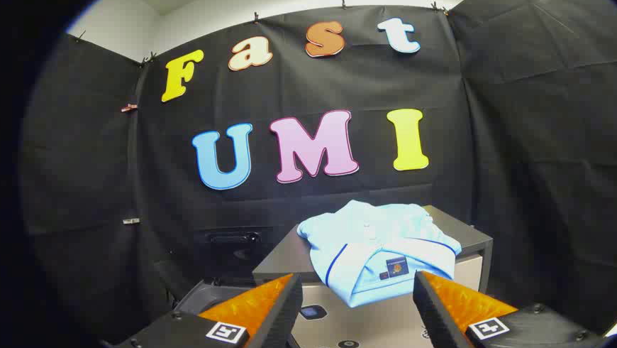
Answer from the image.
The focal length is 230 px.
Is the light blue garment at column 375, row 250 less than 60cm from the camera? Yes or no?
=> yes
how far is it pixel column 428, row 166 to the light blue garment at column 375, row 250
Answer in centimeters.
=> 76.3cm
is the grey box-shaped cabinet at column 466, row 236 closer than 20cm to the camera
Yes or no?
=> no
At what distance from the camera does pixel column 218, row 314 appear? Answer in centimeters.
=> 9.1cm
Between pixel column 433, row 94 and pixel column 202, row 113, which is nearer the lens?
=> pixel column 433, row 94
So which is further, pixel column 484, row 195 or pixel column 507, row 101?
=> pixel column 484, row 195
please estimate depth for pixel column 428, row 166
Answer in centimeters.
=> 92.3cm
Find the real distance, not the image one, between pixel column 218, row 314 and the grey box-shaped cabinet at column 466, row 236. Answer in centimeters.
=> 37.4cm
